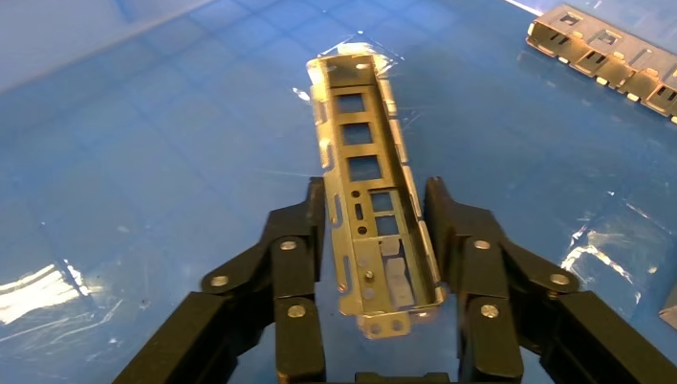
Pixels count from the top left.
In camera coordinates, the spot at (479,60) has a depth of 23.8 cm.
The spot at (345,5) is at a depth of 26.7 cm.
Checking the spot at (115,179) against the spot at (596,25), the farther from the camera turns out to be the spot at (596,25).
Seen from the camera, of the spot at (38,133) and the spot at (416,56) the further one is the spot at (416,56).
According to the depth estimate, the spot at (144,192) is 18.8 cm from the camera.
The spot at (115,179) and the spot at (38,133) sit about 5.3 cm from each other.
